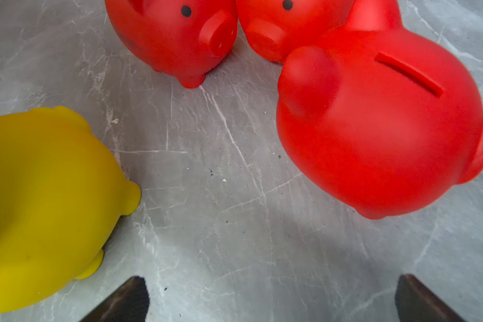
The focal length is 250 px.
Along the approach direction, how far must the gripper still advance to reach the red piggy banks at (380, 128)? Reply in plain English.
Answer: Roughly 4.3 cm ahead of the tips.
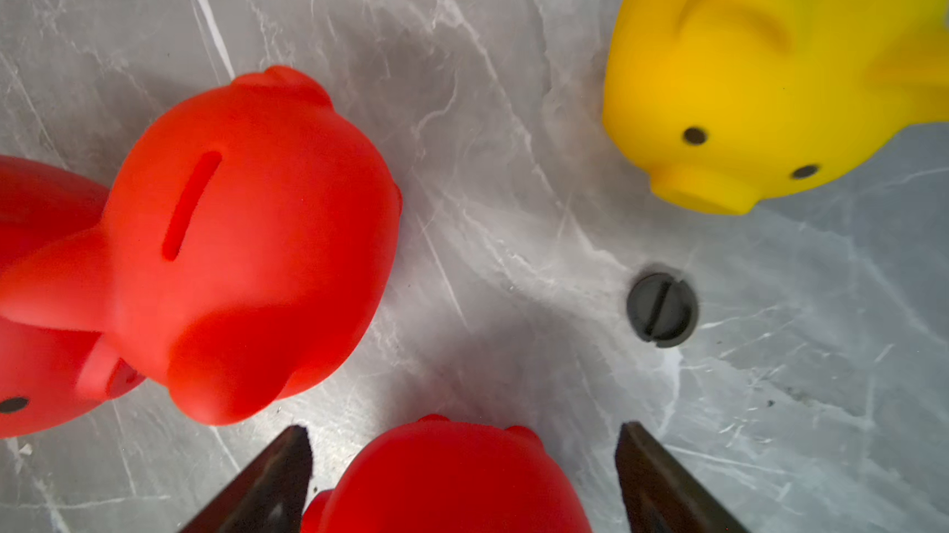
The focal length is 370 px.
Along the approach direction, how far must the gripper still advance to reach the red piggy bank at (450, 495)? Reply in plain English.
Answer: Roughly 1.3 cm ahead of the tips.
